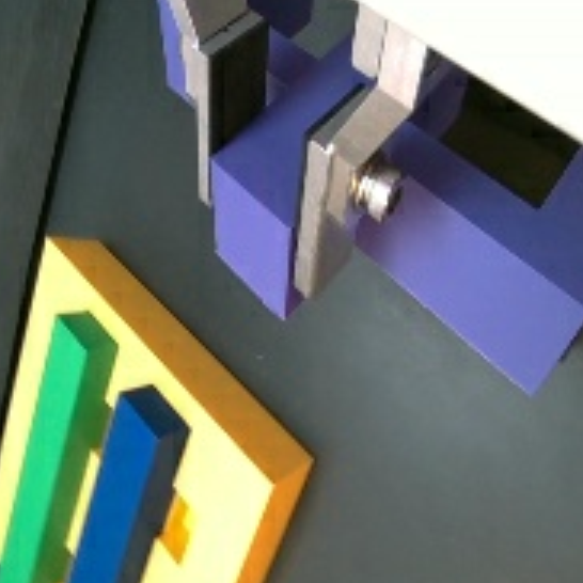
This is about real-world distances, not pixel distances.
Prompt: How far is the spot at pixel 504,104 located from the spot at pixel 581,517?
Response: That's roughly 15.4 cm.

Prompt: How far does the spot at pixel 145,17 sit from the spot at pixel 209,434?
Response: It's about 24.9 cm.

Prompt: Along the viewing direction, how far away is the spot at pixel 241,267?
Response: That's 16.2 cm.

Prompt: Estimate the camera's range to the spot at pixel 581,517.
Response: Somewhere near 25.2 cm.

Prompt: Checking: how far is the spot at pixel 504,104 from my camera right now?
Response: Looks like 25.5 cm.

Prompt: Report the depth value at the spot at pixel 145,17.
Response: Maybe 38.5 cm.

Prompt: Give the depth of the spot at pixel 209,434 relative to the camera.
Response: It's 29.4 cm away.

